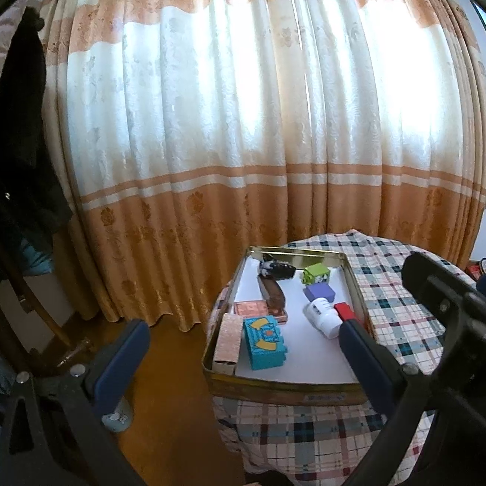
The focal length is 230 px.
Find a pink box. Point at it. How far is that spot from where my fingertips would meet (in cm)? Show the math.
Where the fingertips would meet: at (243, 315), depth ≈ 13.1 cm
Pink box: at (228, 342), depth ≈ 23.9 cm
Forward = object depth - fingertip depth = 23.9 - 13.1 = 10.8 cm
Right of the fingertips ≈ -1.6 cm
Down from the fingertips ≈ 6.0 cm
Total distance = sqrt(forward^2 + right^2 + down^2) = sqrt(10.8^2 + (-1.6)^2 + 6.0^2) = 12.5 cm
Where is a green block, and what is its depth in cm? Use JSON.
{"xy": [315, 272], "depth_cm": 38.5}
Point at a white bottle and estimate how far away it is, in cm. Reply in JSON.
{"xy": [323, 316], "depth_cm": 28.9}
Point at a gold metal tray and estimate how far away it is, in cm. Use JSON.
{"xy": [280, 388], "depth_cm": 19.2}
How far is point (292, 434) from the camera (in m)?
0.178
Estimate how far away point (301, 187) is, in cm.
69.2
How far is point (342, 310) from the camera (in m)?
0.293
